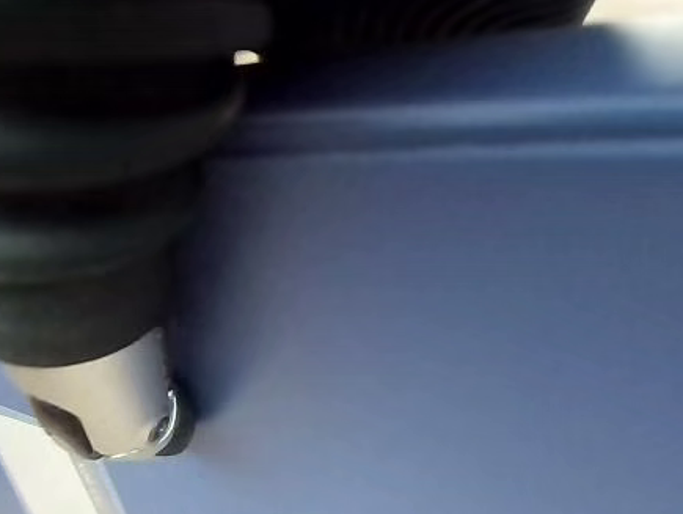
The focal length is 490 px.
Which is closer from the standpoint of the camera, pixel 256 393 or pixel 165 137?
pixel 165 137

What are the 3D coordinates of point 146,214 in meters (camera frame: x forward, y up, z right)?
(0.061, 0.005, -0.025)

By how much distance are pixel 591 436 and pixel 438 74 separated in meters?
0.06

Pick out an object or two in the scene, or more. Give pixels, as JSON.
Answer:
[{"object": "blue folder", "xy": [509, 370]}]

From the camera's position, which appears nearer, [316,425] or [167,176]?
[167,176]

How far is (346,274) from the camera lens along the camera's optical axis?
0.07 m

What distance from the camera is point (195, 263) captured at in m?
0.08

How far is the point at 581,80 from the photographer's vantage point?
0.197ft

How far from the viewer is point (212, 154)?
0.221 ft

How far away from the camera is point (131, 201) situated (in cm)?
5.9

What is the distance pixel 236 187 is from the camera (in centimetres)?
7.0

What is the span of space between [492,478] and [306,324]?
0.130ft

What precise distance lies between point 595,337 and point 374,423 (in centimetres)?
3.6

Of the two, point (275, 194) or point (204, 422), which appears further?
point (204, 422)

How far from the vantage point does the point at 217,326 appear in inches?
3.38

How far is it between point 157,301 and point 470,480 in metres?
0.06

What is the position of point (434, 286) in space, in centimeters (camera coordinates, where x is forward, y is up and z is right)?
(7.1, -0.4, 1.3)

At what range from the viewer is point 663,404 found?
0.229ft
